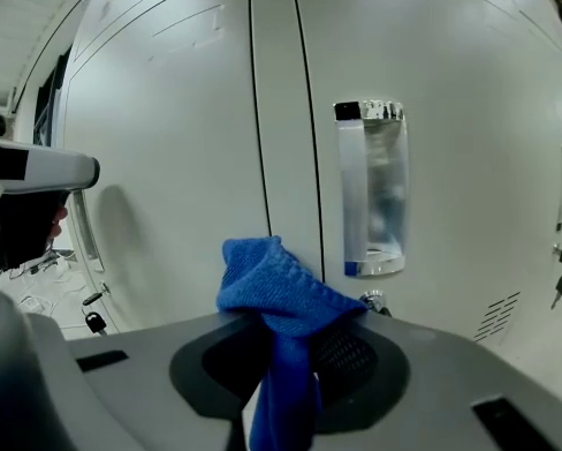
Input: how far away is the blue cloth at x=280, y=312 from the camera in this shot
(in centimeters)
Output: about 8.2 centimeters
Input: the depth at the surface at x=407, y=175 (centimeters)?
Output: about 8.5 centimeters
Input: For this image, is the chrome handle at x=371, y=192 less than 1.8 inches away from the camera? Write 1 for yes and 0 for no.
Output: 0
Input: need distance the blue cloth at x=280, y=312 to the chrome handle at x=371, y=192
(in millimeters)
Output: about 82 millimeters
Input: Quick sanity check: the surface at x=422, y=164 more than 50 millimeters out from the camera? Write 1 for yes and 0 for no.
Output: 1
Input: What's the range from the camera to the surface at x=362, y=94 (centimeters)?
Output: about 7.7 centimeters
